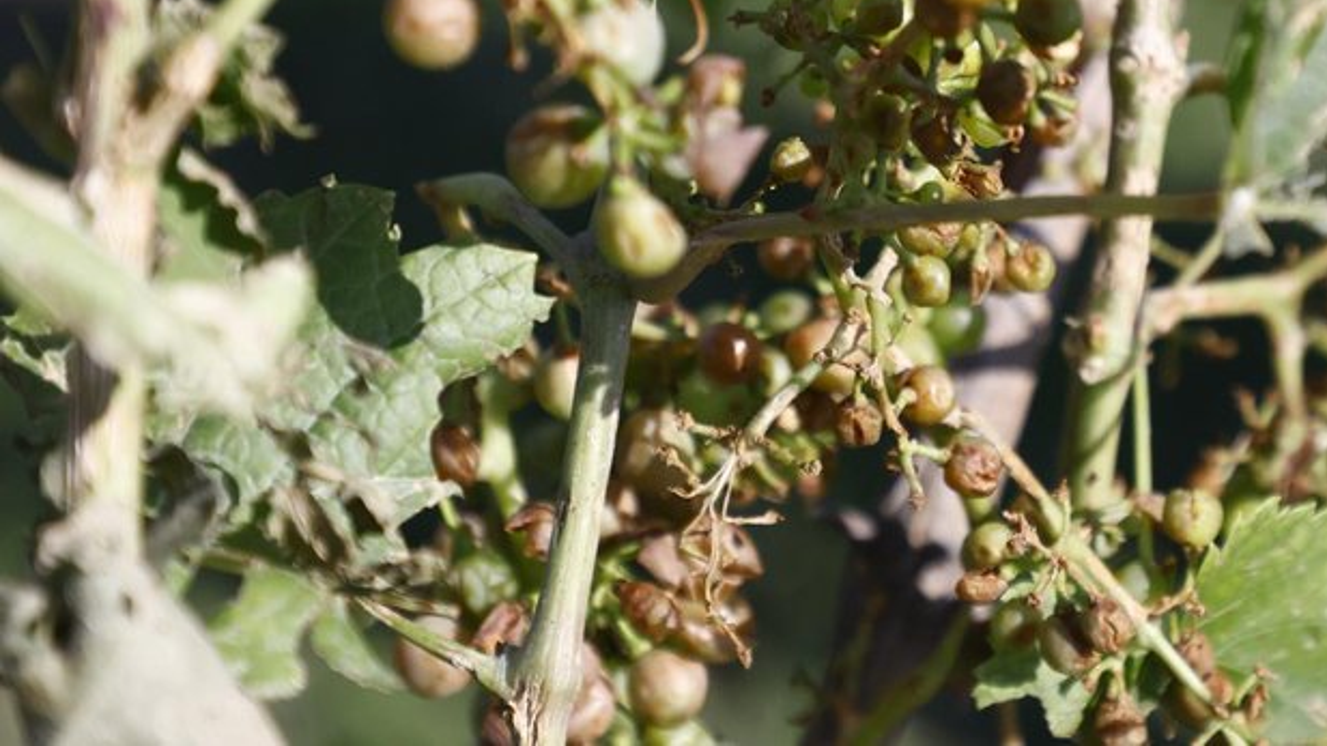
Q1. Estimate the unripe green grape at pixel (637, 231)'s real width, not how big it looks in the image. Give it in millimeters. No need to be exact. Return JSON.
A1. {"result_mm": 10}

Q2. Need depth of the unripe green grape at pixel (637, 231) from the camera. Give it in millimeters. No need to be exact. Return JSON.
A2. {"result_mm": 371}

